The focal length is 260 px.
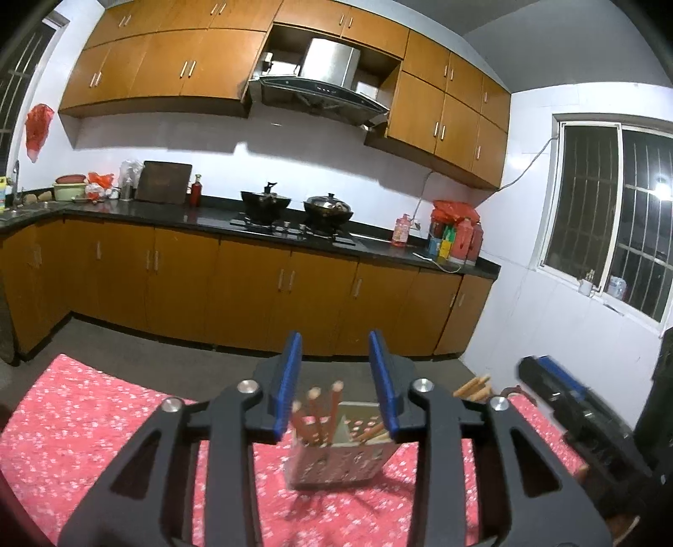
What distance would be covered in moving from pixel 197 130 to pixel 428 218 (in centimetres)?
196.7

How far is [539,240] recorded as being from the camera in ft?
4.635

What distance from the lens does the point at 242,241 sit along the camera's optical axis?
123.5 centimetres

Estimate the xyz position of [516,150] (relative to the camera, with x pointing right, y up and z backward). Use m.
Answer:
(1.483, 1.020, -1.558)

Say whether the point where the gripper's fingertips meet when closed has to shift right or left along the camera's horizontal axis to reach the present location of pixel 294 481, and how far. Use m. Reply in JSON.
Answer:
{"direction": "left", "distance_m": 0.055}

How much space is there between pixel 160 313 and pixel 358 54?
204.3 cm

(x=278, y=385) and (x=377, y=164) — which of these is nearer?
(x=278, y=385)

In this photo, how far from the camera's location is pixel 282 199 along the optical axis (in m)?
1.408

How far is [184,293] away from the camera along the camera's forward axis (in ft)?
4.059

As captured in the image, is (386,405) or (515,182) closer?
(386,405)

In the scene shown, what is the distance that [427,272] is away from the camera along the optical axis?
61.65 inches

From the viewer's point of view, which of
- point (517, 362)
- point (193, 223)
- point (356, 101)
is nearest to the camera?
point (193, 223)

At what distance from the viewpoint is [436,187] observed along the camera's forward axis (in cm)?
201.7

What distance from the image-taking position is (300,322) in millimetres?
1465

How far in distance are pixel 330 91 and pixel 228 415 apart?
1566 mm

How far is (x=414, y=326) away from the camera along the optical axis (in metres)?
1.684

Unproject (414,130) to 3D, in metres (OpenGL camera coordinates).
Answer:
(0.517, 0.946, -1.456)

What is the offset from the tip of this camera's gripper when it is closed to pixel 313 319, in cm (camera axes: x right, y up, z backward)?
(-13.1, -22.6, -135.0)

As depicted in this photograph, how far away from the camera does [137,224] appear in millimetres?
1047

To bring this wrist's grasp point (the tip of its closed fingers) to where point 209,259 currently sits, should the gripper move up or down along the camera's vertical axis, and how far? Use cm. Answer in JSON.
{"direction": "up", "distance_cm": 11.2}

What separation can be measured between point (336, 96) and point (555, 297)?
6.016ft

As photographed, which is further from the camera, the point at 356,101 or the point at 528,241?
the point at 528,241

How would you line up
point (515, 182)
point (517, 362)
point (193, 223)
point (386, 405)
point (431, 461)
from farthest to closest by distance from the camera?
1. point (515, 182)
2. point (517, 362)
3. point (193, 223)
4. point (386, 405)
5. point (431, 461)

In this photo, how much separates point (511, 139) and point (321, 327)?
84.53 inches

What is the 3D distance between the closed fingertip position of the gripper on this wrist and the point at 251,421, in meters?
0.067

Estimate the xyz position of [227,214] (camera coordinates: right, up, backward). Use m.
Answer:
(-0.695, 0.387, -1.532)

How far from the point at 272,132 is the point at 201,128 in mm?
533
